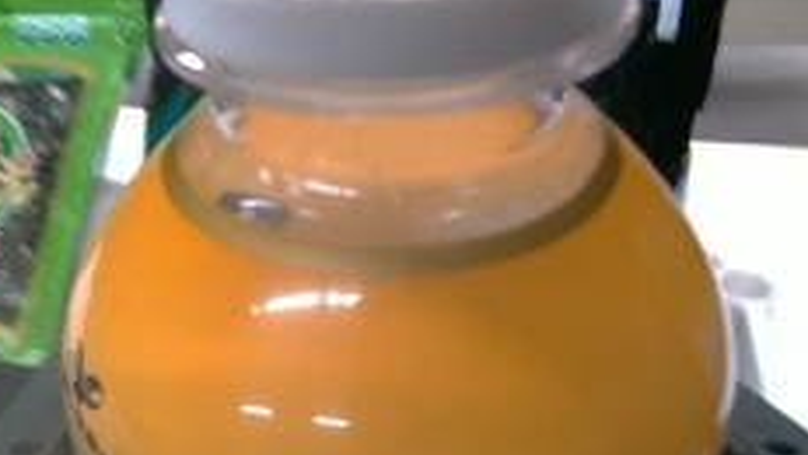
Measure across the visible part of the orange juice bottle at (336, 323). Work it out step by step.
Real span ≈ 5.6 cm
Edge pixels: (68, 323), (722, 323)
Apparent span = 722 - 68 = 654 px
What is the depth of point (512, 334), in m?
0.054
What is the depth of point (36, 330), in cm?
23.0
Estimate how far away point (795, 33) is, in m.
1.134
